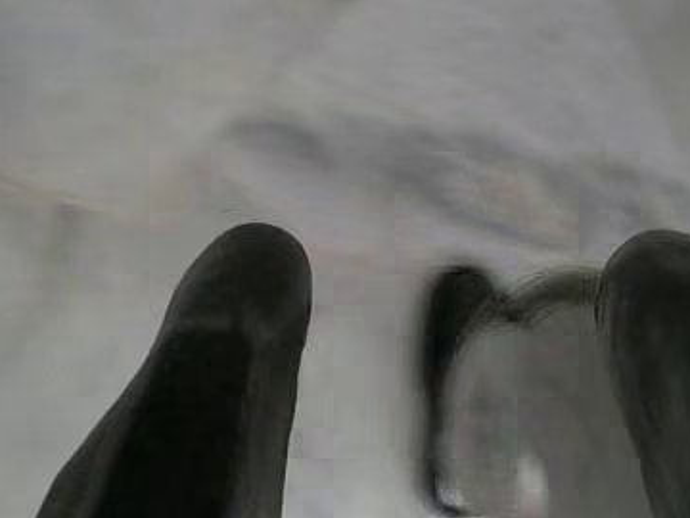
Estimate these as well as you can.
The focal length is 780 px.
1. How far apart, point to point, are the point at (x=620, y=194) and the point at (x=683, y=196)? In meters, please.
0.052 m.
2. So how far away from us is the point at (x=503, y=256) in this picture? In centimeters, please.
62.2 cm.
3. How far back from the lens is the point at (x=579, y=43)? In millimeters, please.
606 mm.
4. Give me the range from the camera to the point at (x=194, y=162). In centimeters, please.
63.0 cm.
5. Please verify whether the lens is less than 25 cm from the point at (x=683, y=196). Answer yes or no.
No.
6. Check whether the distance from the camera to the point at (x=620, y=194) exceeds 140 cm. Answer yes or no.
No.
